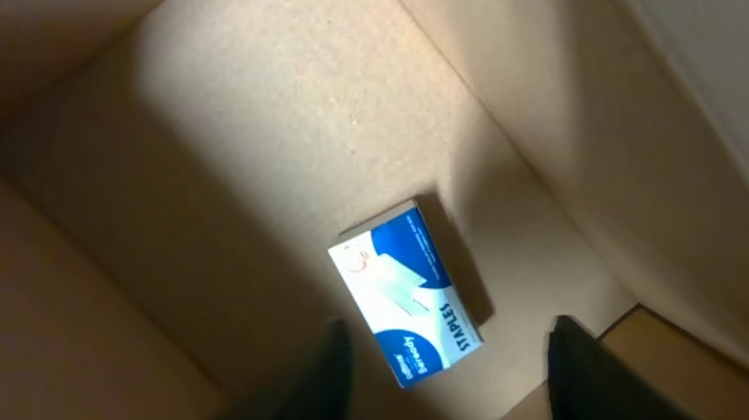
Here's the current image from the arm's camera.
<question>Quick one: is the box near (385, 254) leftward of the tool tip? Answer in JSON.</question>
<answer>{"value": true}</answer>
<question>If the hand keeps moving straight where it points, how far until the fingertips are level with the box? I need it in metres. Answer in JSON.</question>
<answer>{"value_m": 0.048}</answer>
